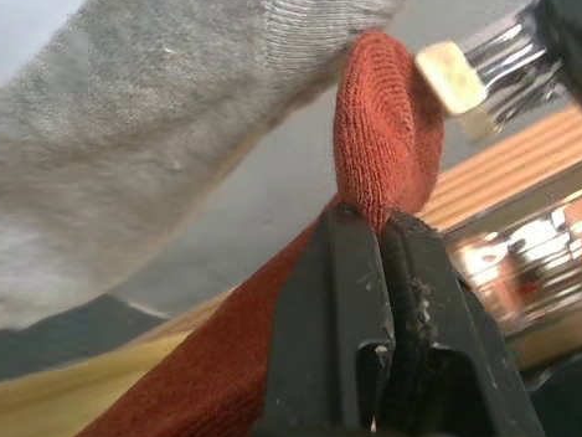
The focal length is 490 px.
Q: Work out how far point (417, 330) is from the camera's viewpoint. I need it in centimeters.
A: I'd estimate 6.6 cm.
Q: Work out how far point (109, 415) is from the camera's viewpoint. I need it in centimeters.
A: I'd estimate 11.4 cm.
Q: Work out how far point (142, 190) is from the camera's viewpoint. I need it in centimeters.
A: I'd estimate 17.6 cm.
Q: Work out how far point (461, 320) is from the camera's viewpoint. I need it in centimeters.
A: I'd estimate 6.7 cm.
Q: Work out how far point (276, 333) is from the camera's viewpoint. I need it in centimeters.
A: I'd estimate 6.5 cm.
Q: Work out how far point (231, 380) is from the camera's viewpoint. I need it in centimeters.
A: I'd estimate 8.9 cm.
